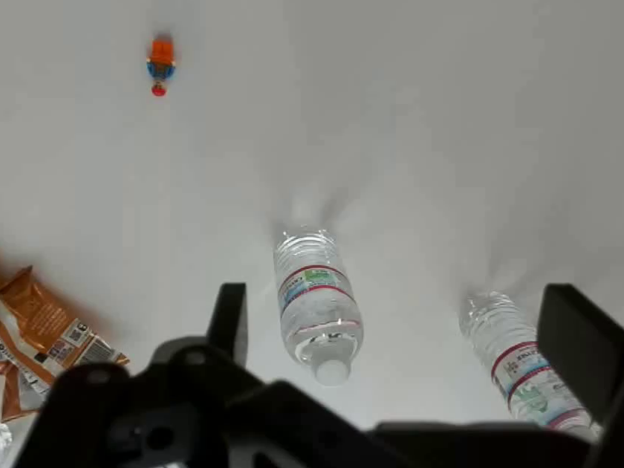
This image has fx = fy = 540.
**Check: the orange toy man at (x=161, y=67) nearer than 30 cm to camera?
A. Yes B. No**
B. No

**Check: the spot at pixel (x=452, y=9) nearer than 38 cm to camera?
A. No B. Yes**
A. No

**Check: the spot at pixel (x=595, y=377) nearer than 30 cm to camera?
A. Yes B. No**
A. Yes

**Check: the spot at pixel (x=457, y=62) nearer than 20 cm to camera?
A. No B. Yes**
A. No

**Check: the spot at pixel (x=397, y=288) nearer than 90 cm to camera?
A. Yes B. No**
A. Yes

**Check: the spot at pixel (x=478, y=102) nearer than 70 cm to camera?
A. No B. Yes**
B. Yes

